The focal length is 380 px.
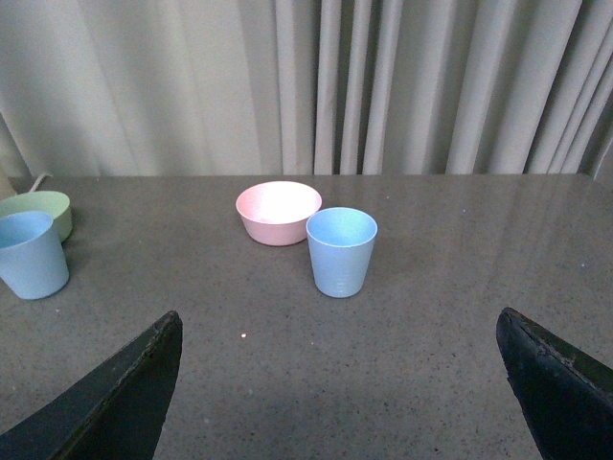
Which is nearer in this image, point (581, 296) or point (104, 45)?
point (581, 296)

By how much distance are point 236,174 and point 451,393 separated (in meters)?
0.523

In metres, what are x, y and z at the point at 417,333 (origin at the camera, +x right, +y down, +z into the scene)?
(0.113, 0.101, 0.390)

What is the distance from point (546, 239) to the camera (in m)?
0.528

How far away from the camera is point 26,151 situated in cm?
69.8

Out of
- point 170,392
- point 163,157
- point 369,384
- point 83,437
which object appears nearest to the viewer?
point 83,437

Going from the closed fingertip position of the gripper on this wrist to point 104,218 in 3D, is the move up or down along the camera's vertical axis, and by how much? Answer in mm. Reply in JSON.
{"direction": "up", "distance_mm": 46}

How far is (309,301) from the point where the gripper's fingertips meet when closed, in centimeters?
33.3

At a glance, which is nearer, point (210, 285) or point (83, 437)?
point (83, 437)

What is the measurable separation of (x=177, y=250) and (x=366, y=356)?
0.945ft

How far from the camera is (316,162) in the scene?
2.264 ft

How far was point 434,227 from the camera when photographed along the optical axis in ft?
1.820

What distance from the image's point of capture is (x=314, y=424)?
312mm

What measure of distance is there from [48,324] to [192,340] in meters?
0.162

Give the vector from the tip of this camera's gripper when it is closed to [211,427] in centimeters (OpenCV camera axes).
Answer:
(-8.6, 13.6, 21.0)

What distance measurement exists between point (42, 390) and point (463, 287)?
0.441 meters

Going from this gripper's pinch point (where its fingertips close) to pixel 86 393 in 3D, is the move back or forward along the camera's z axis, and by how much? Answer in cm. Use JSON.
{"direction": "back", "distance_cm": 3.2}

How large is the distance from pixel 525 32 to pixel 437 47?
0.136 meters

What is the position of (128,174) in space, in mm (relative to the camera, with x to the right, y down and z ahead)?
(-335, -112, 715)

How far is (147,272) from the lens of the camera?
47.3 centimetres

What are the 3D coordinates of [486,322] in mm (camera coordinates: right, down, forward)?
(190, 93, 401)

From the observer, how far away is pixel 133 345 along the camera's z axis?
0.270 ft

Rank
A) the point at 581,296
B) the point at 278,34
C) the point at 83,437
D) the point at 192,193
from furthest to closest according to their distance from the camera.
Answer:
the point at 192,193 > the point at 278,34 > the point at 581,296 > the point at 83,437

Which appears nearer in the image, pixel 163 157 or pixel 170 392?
pixel 170 392

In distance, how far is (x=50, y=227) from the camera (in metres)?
0.419

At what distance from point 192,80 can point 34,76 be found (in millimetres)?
263

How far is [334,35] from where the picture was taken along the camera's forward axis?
1.822ft
